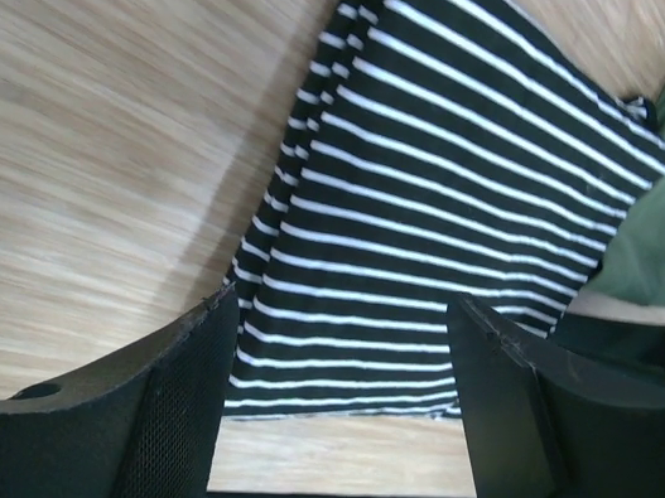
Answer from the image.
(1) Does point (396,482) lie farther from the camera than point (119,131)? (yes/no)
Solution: yes
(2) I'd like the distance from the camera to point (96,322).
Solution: 0.186 m
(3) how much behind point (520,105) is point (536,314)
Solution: 0.081 m
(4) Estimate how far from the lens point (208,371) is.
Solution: 0.118 m
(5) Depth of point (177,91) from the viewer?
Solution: 0.155 m
